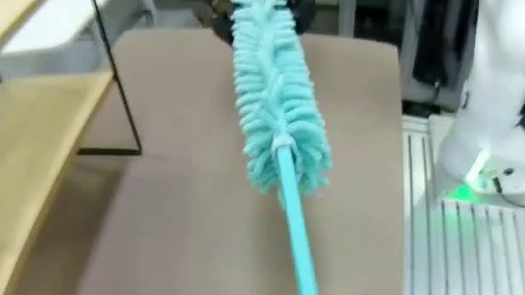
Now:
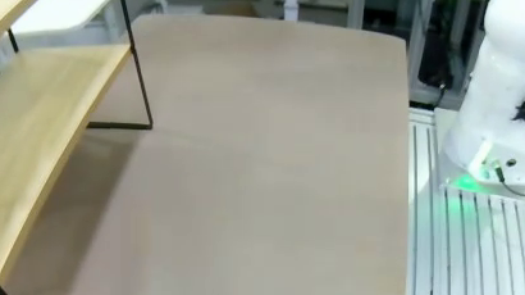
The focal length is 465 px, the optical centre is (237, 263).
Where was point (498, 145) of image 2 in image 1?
[495, 155]
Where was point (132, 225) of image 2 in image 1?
[124, 257]
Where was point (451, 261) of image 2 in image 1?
[448, 276]
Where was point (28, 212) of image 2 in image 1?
[17, 259]
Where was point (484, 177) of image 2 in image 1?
[481, 187]
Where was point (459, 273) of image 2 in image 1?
[456, 289]
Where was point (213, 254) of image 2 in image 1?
[206, 286]
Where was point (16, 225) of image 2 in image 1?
[5, 273]
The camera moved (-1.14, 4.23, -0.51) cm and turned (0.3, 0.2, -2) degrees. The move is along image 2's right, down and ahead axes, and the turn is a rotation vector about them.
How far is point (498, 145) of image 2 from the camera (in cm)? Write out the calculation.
Same point in image 1: (495, 155)
Lens distortion: too large to triangulate
Estimated depth ≈ 77.0 cm
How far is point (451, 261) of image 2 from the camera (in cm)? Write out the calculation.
Same point in image 1: (448, 276)
Lens distortion: too large to triangulate
Estimated depth ≈ 74.7 cm
